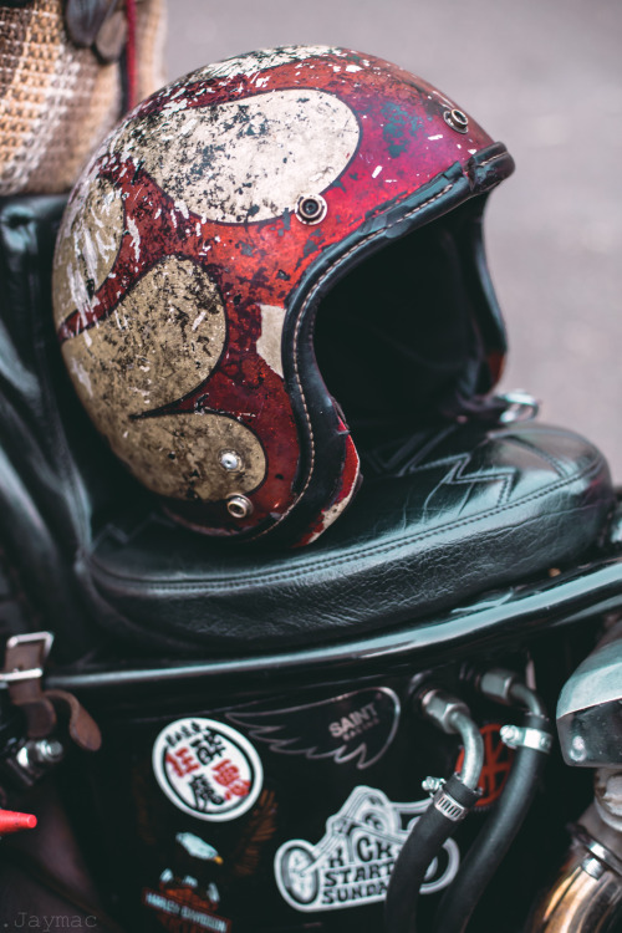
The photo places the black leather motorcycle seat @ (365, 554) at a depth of 0.586m.
